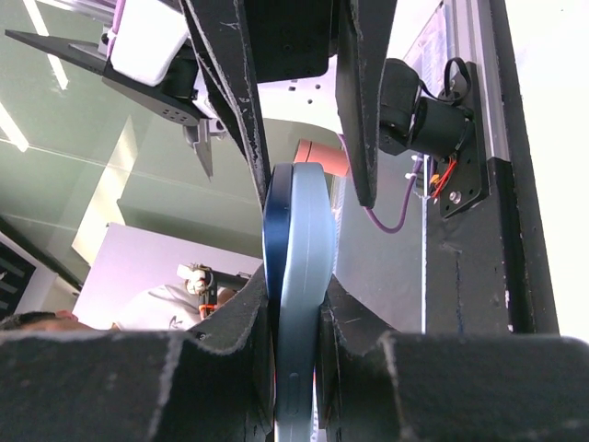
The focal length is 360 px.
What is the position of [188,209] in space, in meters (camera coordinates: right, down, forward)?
(-0.644, -0.081, 2.101)

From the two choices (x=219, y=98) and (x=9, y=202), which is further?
(x=9, y=202)

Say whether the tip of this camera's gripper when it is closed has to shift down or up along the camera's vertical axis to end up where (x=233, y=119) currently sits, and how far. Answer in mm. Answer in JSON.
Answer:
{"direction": "up", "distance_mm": 64}

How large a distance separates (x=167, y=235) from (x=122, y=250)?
306 millimetres

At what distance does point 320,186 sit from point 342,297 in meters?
0.034

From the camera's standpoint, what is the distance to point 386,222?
595 mm

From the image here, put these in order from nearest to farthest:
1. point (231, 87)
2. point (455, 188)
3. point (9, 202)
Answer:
point (231, 87), point (455, 188), point (9, 202)

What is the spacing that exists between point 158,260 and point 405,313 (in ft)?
6.412

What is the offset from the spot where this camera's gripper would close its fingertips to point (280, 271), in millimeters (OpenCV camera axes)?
(-4, -4, -51)

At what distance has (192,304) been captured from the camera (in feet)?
3.624

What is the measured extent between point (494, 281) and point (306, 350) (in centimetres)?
28.9

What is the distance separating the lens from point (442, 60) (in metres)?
0.543

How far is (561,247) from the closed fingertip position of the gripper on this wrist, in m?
0.236

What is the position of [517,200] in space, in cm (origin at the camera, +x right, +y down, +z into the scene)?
(20.9, -2.2, 34.0)

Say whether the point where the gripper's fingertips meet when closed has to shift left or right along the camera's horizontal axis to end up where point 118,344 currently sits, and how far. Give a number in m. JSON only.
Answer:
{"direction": "left", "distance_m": 0.016}

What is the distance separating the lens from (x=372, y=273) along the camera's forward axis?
0.599 metres

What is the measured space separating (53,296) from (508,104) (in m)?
3.710

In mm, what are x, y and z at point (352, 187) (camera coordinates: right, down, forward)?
(125, -83, 830)

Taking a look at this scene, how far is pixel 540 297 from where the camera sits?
28.4 centimetres

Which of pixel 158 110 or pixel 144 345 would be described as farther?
pixel 158 110

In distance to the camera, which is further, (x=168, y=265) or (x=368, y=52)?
(x=168, y=265)

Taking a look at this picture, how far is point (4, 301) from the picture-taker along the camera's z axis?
9.163ft

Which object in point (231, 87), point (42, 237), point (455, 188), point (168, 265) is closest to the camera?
point (231, 87)

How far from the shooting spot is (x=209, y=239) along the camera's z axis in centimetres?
232.9

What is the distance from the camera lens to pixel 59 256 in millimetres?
2959

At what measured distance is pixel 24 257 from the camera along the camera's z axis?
3002 mm

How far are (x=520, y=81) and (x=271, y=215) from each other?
378 mm
